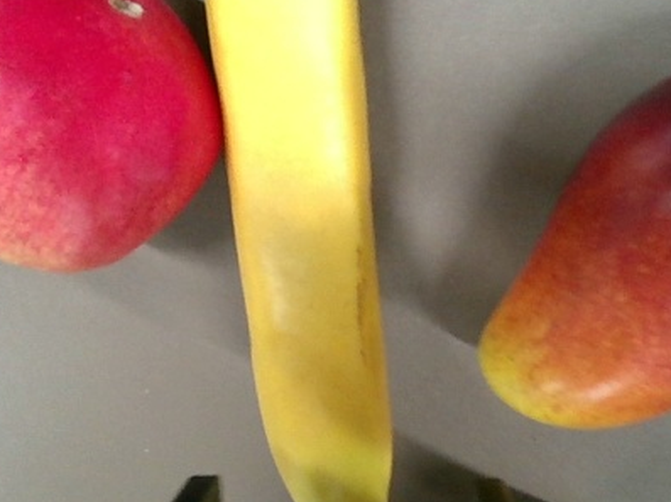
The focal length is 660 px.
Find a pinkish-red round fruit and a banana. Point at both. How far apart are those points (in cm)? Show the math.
Pinkish-red round fruit: pixel (43, 107), depth ≈ 13.9 cm
Banana: pixel (305, 244), depth ≈ 17.5 cm
Gap in the image plane ≈ 5.8 cm
Depth gap = 17.5 - 13.9 = 3.6 cm
Distance = √(gap in the image plane² + depth gap²) = √(5.8² + 3.6²) = 6.8 cm
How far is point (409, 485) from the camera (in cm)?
25.2
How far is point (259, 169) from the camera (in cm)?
16.9
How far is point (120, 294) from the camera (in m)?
0.233
